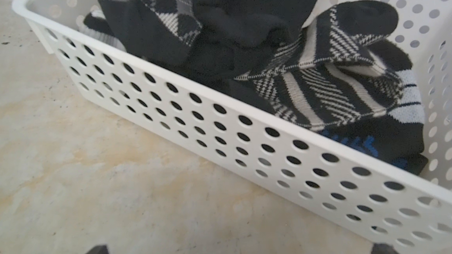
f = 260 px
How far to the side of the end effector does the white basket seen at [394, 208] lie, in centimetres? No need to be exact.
7 cm to the right.

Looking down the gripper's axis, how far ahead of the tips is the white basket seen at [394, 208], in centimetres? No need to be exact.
Roughly 3 cm.

